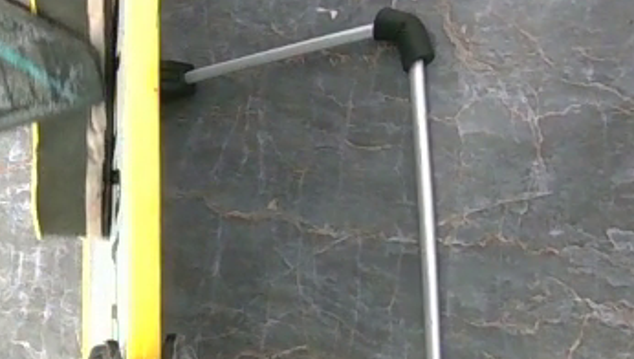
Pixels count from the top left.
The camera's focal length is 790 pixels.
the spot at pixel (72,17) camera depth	6.8 in
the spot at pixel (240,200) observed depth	12.5 in
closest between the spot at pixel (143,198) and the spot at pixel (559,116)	the spot at pixel (143,198)
